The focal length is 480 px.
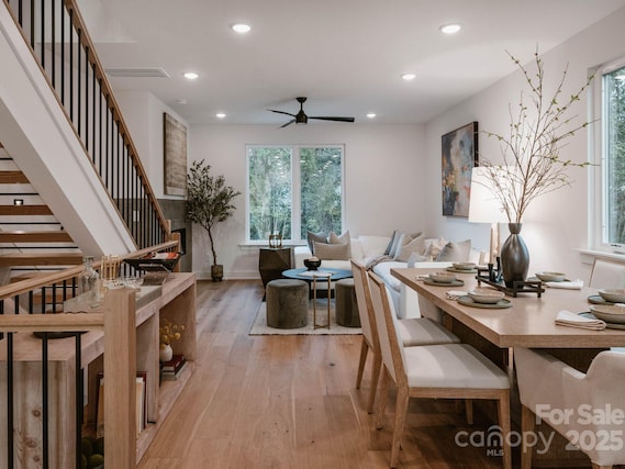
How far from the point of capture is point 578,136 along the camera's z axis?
403 cm

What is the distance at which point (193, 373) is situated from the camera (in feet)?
11.6

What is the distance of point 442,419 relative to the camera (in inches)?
110

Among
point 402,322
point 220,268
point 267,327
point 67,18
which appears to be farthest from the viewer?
point 220,268

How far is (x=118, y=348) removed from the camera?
1.42 m

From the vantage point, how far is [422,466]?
7.45ft

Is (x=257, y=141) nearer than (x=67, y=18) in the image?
No

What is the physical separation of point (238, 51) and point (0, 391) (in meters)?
3.47

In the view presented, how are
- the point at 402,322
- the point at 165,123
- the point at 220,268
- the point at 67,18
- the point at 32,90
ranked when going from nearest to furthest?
the point at 32,90 < the point at 402,322 < the point at 67,18 < the point at 165,123 < the point at 220,268

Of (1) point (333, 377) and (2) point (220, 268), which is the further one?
(2) point (220, 268)

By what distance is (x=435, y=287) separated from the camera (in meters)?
2.78

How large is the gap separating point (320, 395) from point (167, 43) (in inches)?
126

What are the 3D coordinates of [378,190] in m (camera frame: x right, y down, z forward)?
(1.13, -0.76, 8.25)

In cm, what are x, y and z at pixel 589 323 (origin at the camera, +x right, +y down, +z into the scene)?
(104, 34, 183)

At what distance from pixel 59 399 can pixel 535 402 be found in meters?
1.83

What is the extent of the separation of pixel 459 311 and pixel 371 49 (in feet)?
9.78

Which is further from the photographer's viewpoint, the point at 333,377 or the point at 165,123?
the point at 165,123

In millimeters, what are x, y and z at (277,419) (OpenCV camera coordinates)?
(-207, 1083, 2790)

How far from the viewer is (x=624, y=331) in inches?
70.9

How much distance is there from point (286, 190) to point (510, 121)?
4.07 meters

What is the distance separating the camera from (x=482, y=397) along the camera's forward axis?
83.5 inches

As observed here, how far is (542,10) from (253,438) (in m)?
3.50

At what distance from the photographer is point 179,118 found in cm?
725
